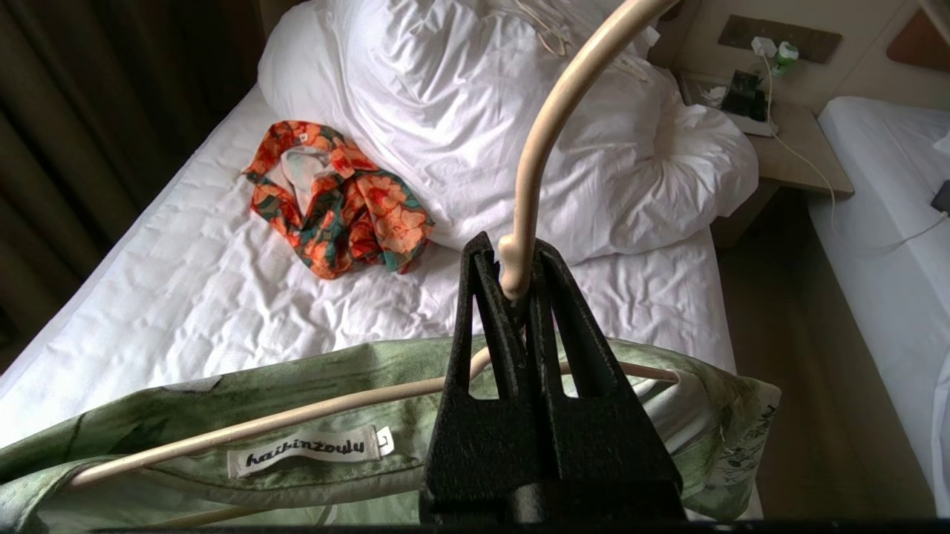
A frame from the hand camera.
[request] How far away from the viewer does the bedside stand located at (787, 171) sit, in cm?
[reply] 138.3 centimeters.
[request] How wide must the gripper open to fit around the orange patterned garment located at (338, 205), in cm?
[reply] 22.9 centimeters.
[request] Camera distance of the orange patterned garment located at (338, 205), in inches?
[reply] 34.2 inches.
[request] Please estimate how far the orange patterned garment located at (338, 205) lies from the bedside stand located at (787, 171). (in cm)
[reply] 127.5 centimeters.
